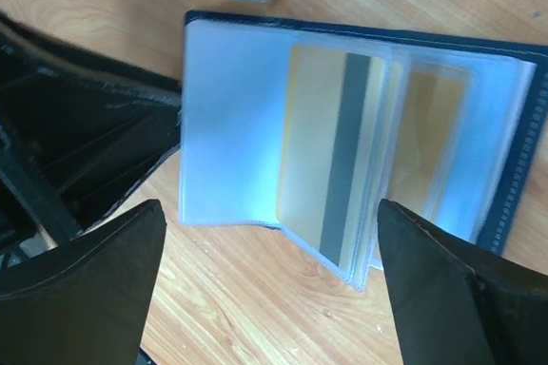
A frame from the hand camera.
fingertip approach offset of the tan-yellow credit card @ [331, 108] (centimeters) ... 4
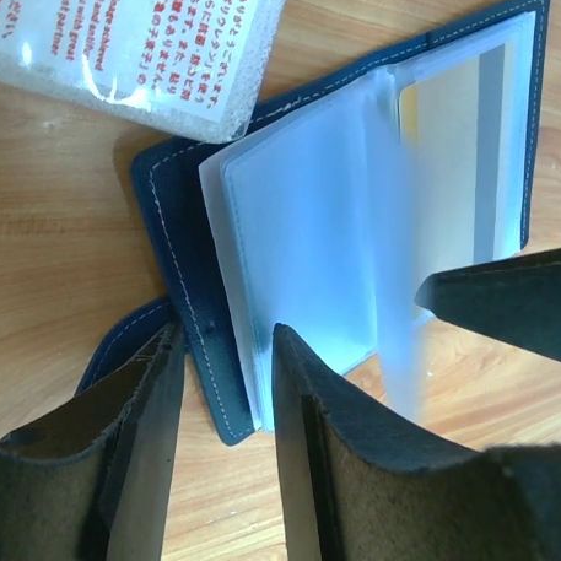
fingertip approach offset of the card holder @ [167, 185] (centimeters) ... 2
